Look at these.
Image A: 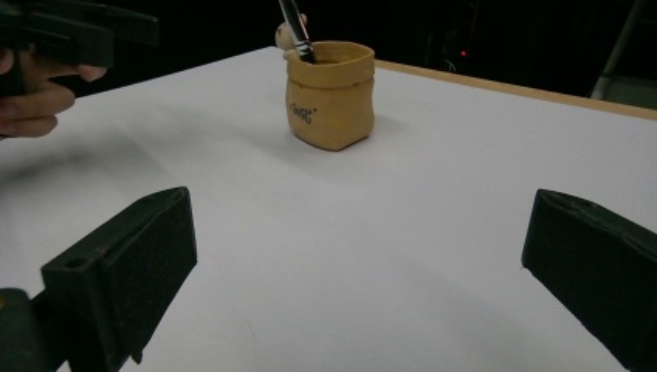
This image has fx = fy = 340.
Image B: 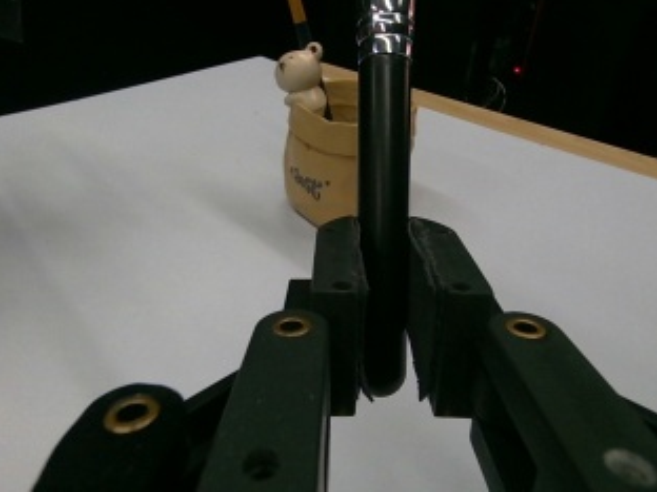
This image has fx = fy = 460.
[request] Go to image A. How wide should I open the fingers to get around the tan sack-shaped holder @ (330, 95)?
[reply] About 76 millimetres
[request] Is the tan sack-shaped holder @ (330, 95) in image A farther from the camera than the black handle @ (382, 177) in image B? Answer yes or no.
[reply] Yes
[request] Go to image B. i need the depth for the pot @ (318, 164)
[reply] About 263 millimetres
